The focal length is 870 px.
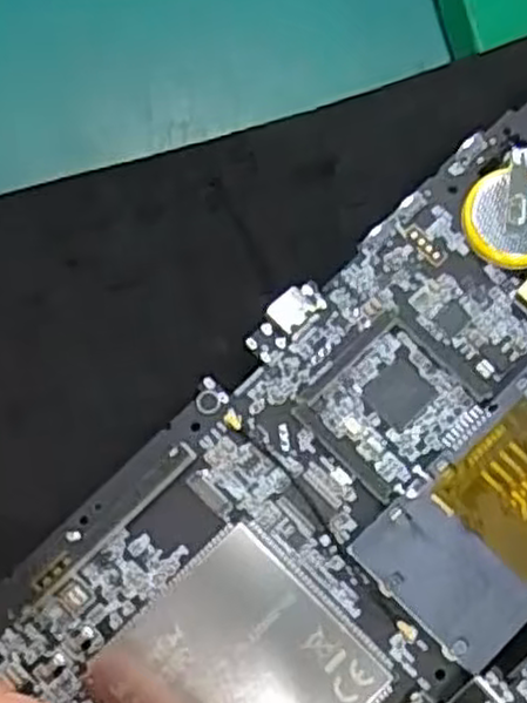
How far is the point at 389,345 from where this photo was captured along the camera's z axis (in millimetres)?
168

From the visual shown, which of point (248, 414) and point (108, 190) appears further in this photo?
point (108, 190)

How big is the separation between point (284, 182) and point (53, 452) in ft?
0.240

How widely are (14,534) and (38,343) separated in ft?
0.127

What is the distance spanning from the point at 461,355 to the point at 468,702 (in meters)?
0.064

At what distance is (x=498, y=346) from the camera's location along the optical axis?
0.167m

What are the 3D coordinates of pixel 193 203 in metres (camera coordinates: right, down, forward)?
(-0.014, -0.031, 0.187)

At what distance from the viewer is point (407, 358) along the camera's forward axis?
168 mm

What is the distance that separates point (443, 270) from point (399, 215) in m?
0.014

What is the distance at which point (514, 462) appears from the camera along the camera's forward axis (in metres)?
0.158

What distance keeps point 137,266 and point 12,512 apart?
0.179 ft

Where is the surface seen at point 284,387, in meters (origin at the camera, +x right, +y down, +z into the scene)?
(0.004, 0.007, 0.169)

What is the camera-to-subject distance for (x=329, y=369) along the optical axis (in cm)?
16.8

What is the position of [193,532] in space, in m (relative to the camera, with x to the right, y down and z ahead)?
(-0.013, 0.034, 0.163)

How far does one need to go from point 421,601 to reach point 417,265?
0.065m

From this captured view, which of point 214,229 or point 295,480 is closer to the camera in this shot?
point 295,480

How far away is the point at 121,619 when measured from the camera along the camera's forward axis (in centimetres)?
16.0

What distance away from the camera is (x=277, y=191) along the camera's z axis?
0.188m

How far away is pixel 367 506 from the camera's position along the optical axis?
6.38 inches

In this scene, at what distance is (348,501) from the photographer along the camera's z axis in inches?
6.39
